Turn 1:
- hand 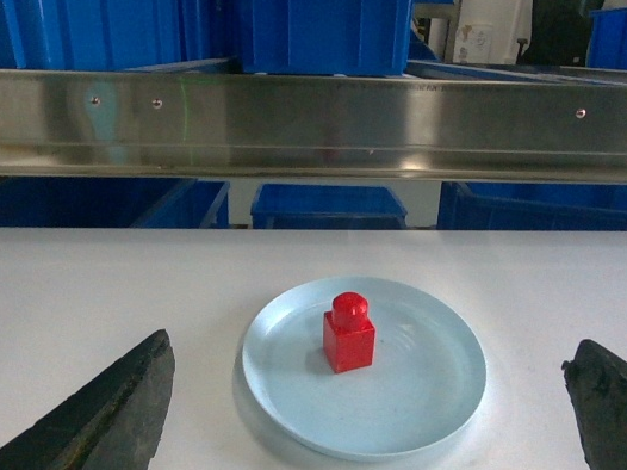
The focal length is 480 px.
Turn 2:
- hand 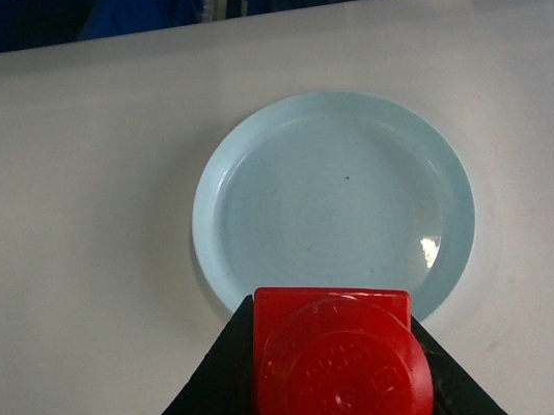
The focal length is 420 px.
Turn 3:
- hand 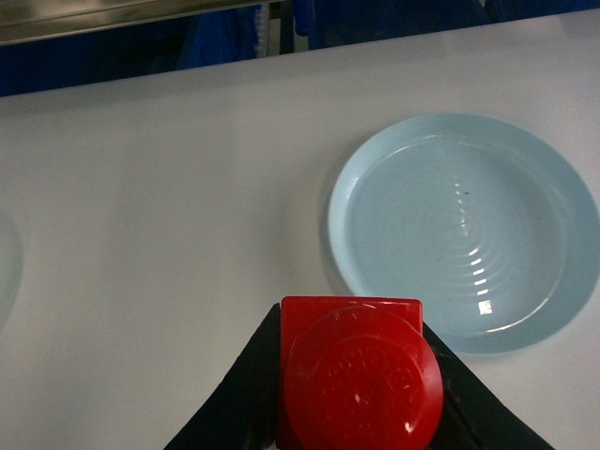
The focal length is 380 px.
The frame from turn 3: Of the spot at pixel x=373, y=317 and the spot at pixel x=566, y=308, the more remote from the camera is the spot at pixel x=566, y=308.
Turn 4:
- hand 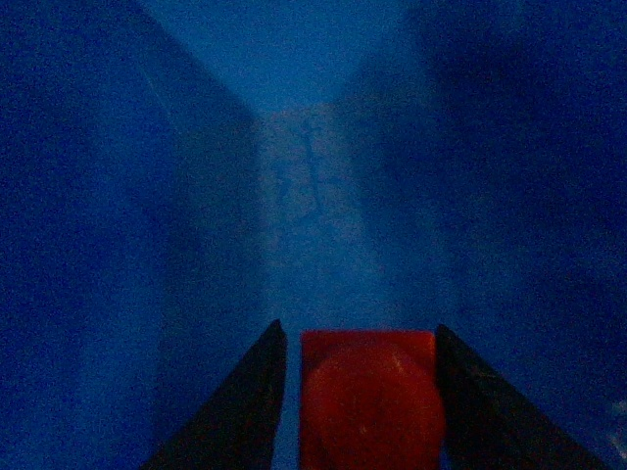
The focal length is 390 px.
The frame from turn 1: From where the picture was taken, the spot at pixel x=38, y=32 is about 42 cm away.
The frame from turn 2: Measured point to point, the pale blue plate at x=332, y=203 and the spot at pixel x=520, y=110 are 16 cm apart.
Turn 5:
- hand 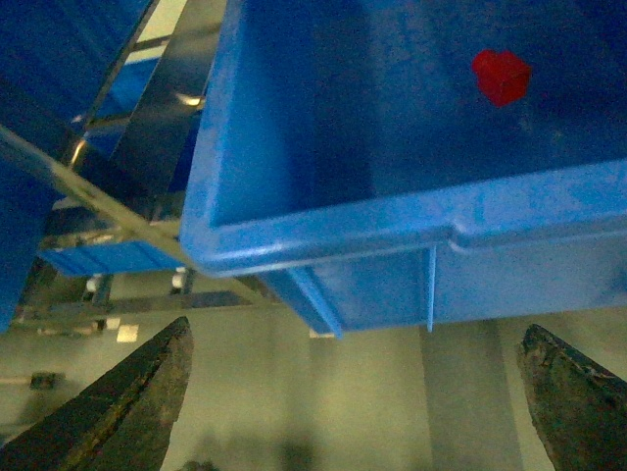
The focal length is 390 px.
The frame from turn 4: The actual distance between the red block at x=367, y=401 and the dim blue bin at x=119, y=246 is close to 22 cm.
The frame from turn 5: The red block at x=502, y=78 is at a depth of 38 cm.
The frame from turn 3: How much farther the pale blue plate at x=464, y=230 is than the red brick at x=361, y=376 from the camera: 21 cm.
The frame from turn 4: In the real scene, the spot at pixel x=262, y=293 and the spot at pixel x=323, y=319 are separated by 5 cm, point to point.
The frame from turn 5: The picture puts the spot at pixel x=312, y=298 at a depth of 21 cm.
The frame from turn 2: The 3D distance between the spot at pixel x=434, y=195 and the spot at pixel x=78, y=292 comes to 25 cm.
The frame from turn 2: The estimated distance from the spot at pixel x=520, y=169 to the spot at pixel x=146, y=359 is 28 cm.
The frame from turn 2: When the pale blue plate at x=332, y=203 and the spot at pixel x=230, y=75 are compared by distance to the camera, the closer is the pale blue plate at x=332, y=203.
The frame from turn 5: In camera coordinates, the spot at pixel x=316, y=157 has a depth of 42 cm.
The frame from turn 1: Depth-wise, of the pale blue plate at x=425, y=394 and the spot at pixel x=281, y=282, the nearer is the pale blue plate at x=425, y=394.
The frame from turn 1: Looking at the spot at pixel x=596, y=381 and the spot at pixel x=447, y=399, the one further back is the spot at pixel x=447, y=399.
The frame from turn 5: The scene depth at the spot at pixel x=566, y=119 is 37 cm.
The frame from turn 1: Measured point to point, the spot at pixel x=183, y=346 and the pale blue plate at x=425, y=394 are 19 cm apart.
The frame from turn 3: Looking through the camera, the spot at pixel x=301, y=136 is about 32 cm away.
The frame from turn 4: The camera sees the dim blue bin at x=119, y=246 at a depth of 25 cm.
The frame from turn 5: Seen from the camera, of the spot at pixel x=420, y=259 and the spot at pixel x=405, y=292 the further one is the spot at pixel x=405, y=292.
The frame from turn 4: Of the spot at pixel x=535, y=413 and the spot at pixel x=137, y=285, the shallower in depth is the spot at pixel x=535, y=413.
